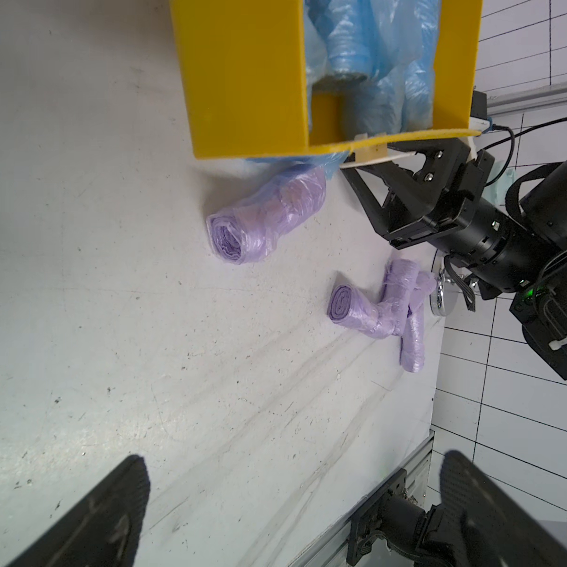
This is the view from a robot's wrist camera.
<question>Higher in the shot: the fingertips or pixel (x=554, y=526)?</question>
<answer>the fingertips</answer>
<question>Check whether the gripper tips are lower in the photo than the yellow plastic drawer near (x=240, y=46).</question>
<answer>yes</answer>
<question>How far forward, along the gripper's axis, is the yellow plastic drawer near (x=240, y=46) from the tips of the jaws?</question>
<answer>roughly 5.1cm</answer>
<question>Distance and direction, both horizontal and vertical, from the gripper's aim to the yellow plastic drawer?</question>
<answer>left: 1.3cm / up: 10.4cm</answer>
